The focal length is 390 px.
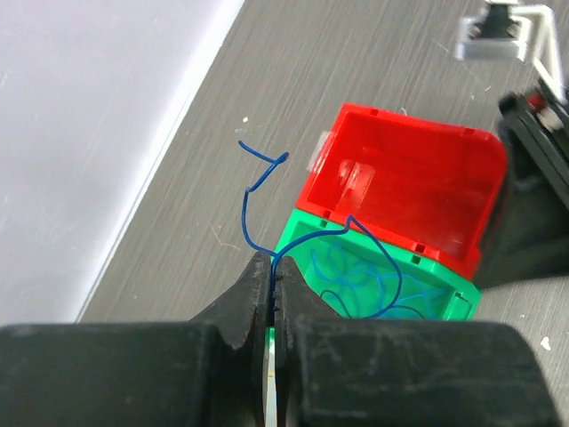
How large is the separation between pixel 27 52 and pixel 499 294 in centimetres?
53.9

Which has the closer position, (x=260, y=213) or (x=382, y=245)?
(x=382, y=245)

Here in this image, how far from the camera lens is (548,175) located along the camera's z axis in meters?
0.20

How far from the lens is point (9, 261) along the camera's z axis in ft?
1.50

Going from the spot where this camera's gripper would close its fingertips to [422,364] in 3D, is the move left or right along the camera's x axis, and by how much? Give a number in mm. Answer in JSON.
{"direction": "right", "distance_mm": 17}

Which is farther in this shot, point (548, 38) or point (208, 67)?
point (208, 67)

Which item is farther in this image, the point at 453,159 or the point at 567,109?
the point at 453,159

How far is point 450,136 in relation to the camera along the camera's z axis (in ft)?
1.14

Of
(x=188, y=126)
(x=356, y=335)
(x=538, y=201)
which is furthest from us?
(x=188, y=126)

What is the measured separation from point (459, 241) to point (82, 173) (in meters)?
0.46

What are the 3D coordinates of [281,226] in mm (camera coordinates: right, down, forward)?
(-4, 16, 465)

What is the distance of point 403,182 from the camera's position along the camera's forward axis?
16.71 inches

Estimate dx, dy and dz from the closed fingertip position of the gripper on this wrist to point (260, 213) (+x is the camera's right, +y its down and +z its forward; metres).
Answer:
(-0.024, -0.019, 0.332)

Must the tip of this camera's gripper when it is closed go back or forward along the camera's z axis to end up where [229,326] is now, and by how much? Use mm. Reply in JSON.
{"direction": "back", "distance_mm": 70}

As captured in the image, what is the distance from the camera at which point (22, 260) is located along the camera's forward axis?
46.9cm

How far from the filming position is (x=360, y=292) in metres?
0.41

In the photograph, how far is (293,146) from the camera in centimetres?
49.1

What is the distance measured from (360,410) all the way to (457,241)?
1.294 feet

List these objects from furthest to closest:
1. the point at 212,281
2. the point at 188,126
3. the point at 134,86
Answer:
the point at 188,126
the point at 134,86
the point at 212,281

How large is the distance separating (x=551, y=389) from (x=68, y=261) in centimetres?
56.7

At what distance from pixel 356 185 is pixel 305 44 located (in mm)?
227

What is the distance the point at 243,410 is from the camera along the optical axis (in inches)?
2.33

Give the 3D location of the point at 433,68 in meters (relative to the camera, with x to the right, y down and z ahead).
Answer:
(0.174, -0.170, 0.451)

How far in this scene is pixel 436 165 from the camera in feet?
1.36

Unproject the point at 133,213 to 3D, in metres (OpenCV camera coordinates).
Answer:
(-0.222, -0.001, 0.561)

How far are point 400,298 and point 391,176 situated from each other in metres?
0.13

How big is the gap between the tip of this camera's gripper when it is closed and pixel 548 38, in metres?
0.19
